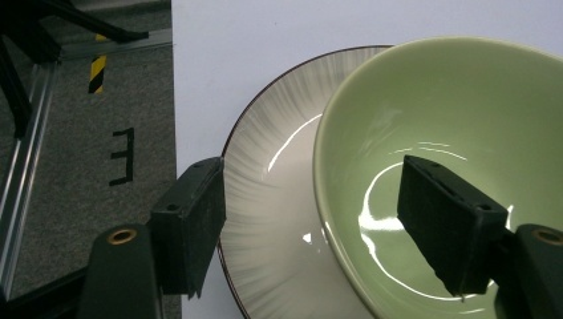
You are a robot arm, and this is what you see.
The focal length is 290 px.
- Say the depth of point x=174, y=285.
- 6.7 centimeters.
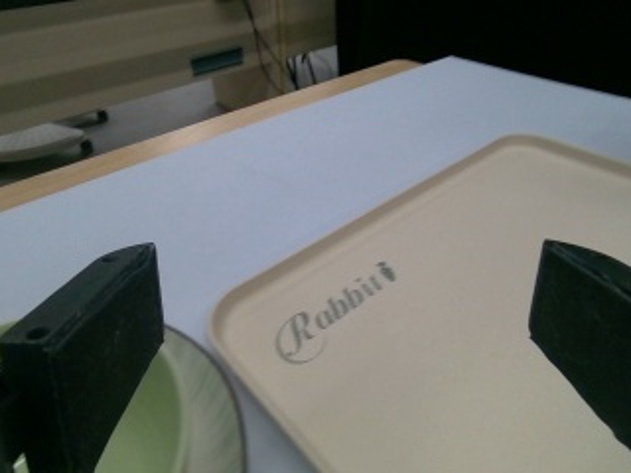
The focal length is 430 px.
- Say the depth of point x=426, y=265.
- 30.0 centimeters.
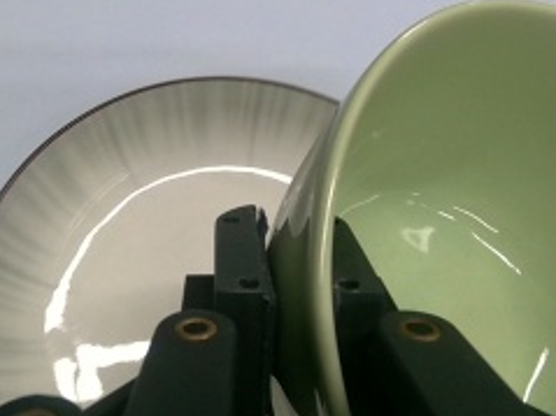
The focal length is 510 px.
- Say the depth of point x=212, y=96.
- 18.6 centimeters.
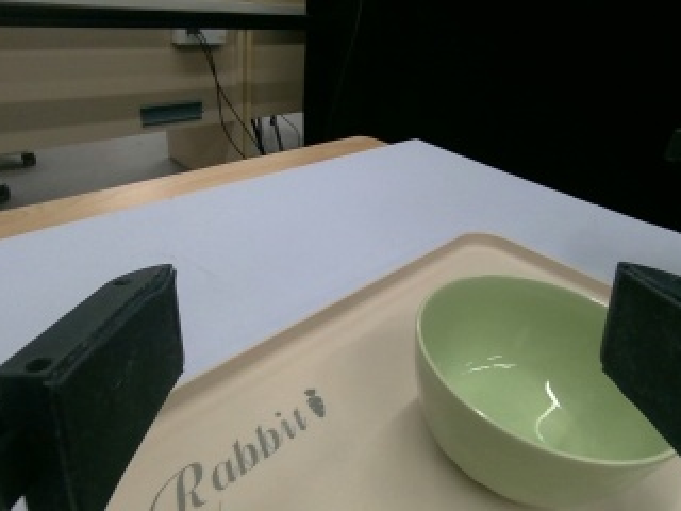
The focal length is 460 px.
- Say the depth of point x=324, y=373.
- 26.9 centimeters.
